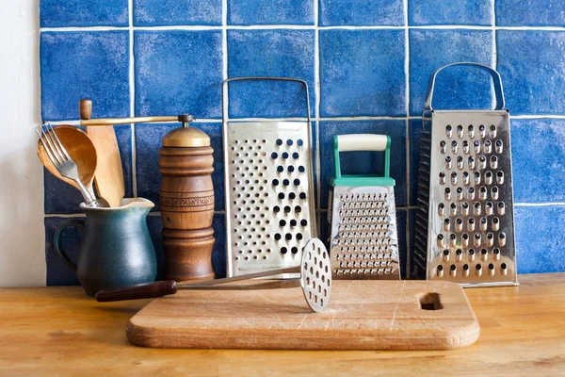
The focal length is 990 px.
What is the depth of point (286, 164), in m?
1.073
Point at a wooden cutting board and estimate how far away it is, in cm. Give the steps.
Pixel: (310, 328)
Edges: (129, 322), (474, 314)
Apparent size = sqrt((474 - 129)^2 + (322 - 314)^2) = 345 px
True size ≈ 31.4 cm
Distance = focal length * true size / apparent size = 990 * 31.4 / 345 = 90.1 cm
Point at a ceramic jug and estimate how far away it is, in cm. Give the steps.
Pixel: (112, 246)
Edges: (78, 277), (153, 205)
Apparent size = sqrt((153 - 78)^2 + (277 - 205)^2) = 104 px
True size ≈ 10.6 cm
Distance = focal length * true size / apparent size = 990 * 10.6 / 104 = 100.9 cm
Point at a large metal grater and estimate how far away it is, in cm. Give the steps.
Pixel: (465, 193)
Edges: (465, 63), (465, 284)
Apparent size = 284 - 63 = 221 px
True size ≈ 23.6 cm
Distance = focal length * true size / apparent size = 990 * 23.6 / 221 = 105.7 cm
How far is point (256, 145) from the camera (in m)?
1.075
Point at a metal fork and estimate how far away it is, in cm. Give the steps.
Pixel: (62, 159)
Edges: (40, 126), (93, 205)
Apparent size = sqrt((93 - 40)^2 + (205 - 126)^2) = 95 px
True size ≈ 10.0 cm
Distance = focal length * true size / apparent size = 990 * 10.0 / 95 = 104.2 cm
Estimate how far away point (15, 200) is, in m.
1.089
